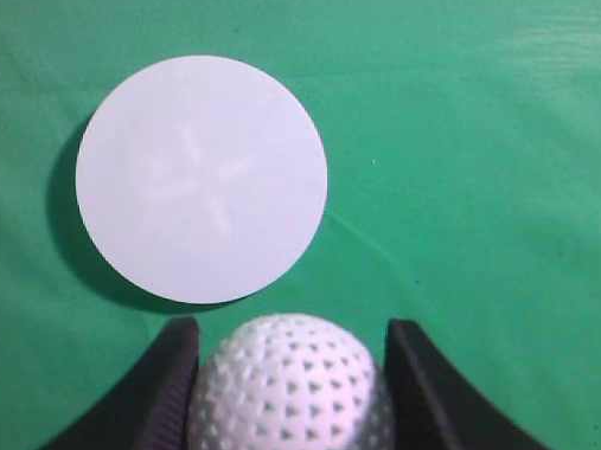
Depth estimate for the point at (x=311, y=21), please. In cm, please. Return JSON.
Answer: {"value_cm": 29.0}
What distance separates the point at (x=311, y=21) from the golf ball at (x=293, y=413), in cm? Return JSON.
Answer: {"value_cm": 23.7}
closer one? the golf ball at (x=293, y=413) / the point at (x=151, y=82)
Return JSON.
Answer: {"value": "golf ball at (x=293, y=413)"}
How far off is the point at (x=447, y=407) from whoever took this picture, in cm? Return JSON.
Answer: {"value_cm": 8.6}
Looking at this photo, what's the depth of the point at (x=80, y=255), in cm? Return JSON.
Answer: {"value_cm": 28.8}
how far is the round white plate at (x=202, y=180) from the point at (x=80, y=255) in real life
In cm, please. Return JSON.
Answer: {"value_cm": 7.2}
